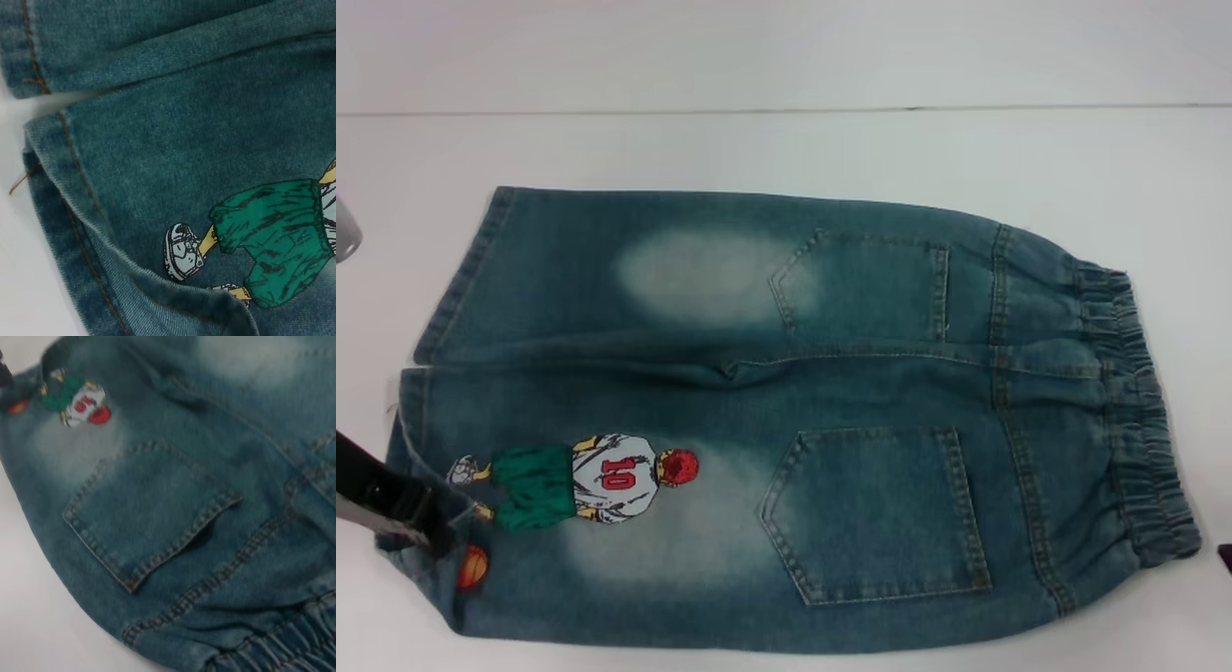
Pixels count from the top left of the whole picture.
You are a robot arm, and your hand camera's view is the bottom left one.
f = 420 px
the waist near <298, 644> depth (from camera) (cm) = 26.4
point <270, 589> camera range (cm) = 28.9
measured depth of point <283, 354> (cm) = 44.8
point <252, 412> observed depth (cm) = 38.8
